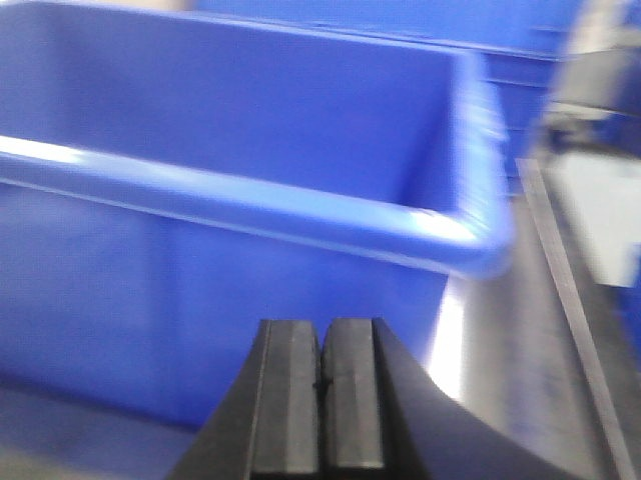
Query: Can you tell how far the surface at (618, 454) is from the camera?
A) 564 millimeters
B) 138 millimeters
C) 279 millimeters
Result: C
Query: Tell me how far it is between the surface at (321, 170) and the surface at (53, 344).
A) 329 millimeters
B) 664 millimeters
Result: A
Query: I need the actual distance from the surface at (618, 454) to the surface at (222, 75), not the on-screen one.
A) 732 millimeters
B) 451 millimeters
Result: B
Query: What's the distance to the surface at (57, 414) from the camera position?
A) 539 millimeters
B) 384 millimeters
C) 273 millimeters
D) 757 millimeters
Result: C
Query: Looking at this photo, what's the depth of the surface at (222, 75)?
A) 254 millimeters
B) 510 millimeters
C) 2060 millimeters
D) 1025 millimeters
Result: B
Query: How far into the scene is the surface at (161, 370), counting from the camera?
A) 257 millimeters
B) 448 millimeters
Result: A
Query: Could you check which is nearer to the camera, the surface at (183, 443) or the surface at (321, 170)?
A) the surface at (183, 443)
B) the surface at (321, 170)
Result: A
